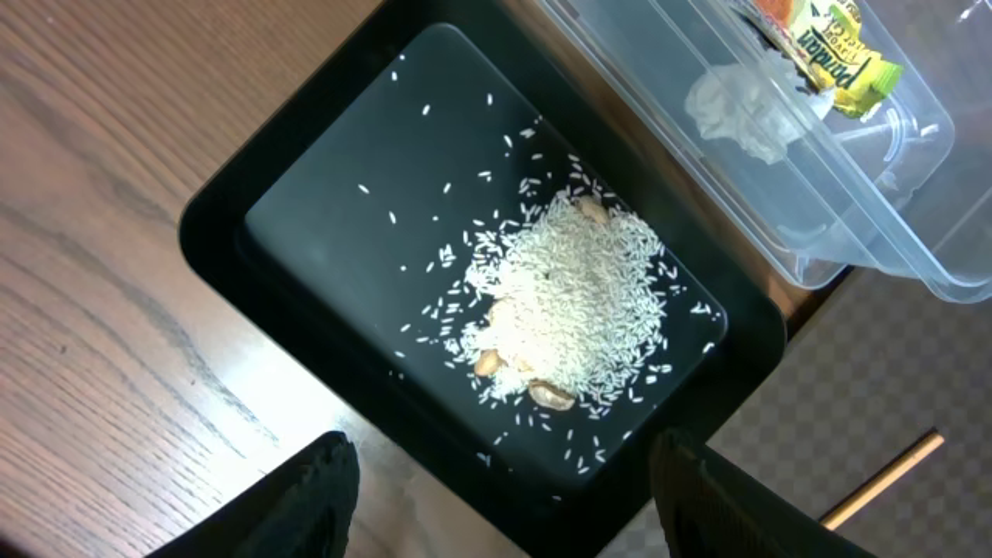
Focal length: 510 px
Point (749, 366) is 20 mm above the tabletop.
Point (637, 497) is 22 mm above the tabletop.
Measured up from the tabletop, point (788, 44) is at 26 mm.
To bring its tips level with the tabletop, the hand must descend 194 mm.
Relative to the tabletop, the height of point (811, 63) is 25 mm.
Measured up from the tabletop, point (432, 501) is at 0 mm.
